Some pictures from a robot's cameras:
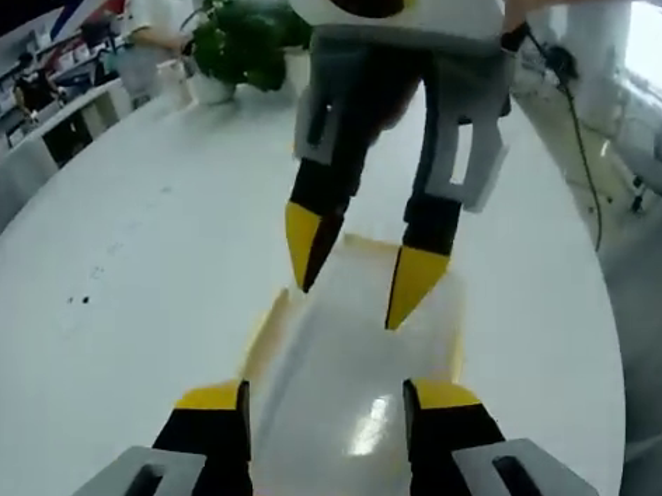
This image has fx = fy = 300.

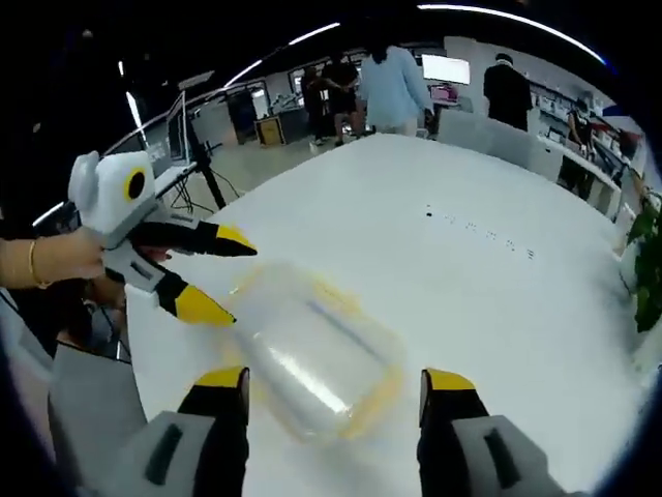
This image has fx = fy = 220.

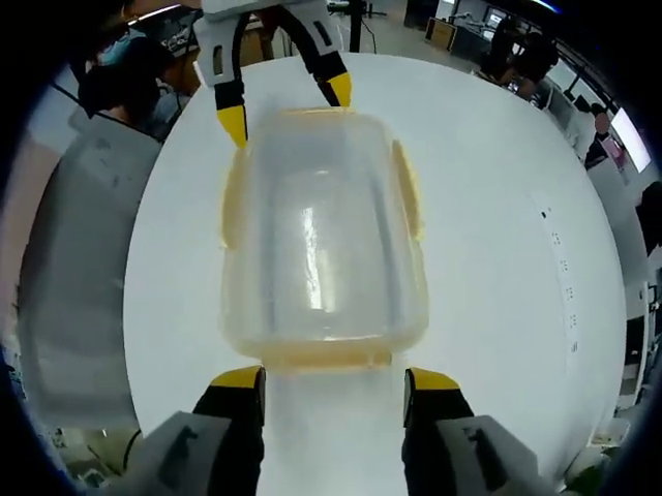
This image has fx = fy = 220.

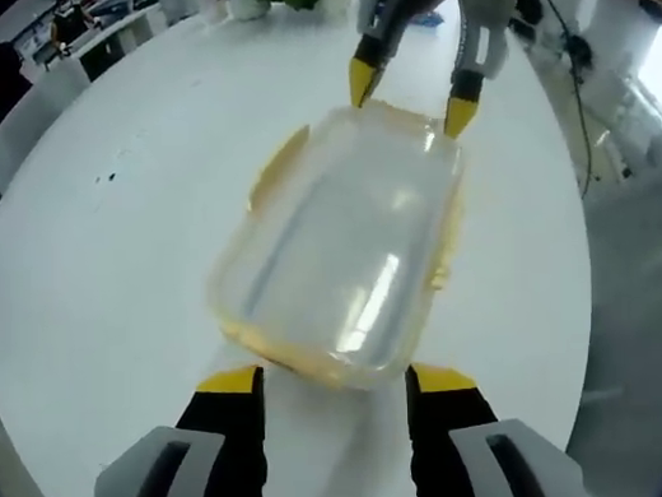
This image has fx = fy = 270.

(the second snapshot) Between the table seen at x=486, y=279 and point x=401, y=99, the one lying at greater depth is point x=401, y=99.
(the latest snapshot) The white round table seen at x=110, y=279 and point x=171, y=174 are 13.1 cm apart.
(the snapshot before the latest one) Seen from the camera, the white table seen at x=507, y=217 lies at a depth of 20.0 cm.
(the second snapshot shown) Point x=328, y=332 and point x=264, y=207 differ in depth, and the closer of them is point x=328, y=332.
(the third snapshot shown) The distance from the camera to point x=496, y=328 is 16.5 cm.
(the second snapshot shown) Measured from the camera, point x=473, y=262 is 27.9 cm away.
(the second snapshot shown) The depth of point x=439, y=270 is 28.1 cm.
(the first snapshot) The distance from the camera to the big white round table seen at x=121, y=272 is 29.2 cm.
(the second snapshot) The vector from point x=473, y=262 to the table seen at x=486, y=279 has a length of 3.7 cm.
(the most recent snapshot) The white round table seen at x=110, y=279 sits 19.8 cm from the camera.
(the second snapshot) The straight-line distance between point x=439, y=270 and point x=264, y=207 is 41.2 cm.
